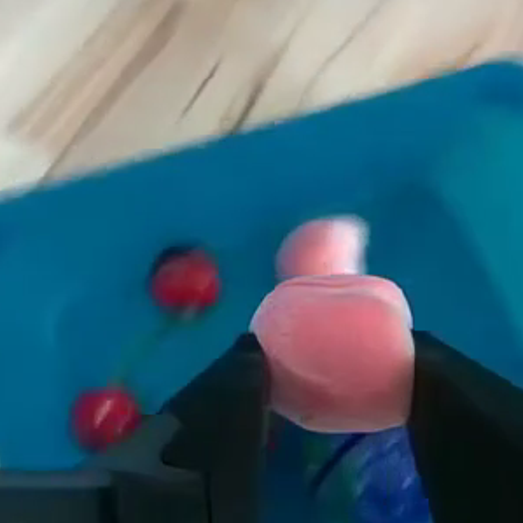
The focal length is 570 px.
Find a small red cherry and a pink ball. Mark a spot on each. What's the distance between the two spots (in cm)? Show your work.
Small red cherry: pixel (105, 408), depth: about 16.7 cm
Pink ball: pixel (331, 322), depth: about 9.6 cm
Offset across the image: about 6.9 cm
Depth offset = 16.7 - 9.6 = 7.1 cm
Straight-line distance = sqrt(offset across the image^2 + depth offset^2) = sqrt(6.9^2 + 7.1^2) = 9.9 cm
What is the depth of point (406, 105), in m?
0.165
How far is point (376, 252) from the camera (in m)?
0.219
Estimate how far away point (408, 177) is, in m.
0.215
